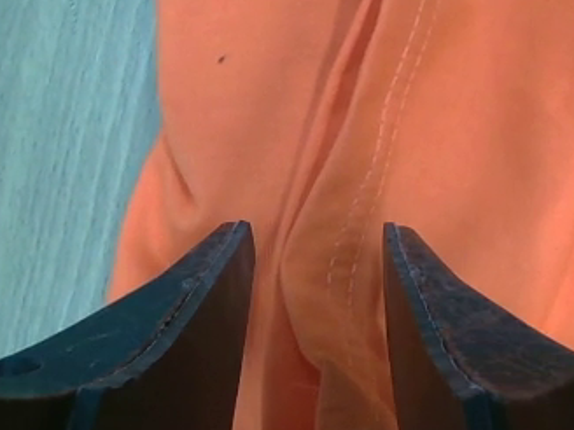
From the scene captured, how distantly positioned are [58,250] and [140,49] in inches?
2.14

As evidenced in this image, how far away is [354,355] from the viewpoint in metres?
0.152

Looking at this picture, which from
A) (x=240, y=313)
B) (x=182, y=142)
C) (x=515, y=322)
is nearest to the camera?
(x=515, y=322)

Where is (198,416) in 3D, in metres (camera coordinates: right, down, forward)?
(-0.012, 0.029, 0.101)

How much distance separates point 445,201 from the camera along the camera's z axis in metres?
0.158

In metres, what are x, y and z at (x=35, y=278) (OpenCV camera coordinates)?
(-0.062, 0.015, 0.177)

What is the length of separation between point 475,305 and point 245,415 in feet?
0.261

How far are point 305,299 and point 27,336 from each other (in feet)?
0.242

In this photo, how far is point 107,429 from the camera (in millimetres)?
63

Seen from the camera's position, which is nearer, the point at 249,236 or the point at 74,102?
the point at 249,236

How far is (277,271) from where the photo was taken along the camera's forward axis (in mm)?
156

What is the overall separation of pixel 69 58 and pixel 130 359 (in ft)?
0.382

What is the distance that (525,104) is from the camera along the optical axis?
0.155 metres

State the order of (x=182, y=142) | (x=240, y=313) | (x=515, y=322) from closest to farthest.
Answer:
(x=515, y=322)
(x=240, y=313)
(x=182, y=142)

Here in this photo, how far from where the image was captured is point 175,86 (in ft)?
0.518

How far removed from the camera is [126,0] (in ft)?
0.569

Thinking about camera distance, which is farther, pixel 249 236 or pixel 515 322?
pixel 249 236

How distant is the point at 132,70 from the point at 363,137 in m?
0.063

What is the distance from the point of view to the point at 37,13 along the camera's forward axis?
0.573 feet

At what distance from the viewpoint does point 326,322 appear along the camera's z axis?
5.97 inches

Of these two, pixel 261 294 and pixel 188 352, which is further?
pixel 261 294

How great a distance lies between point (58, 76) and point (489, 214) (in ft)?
0.366

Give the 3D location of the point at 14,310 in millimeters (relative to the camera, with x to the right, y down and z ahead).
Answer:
(-67, 23, 177)
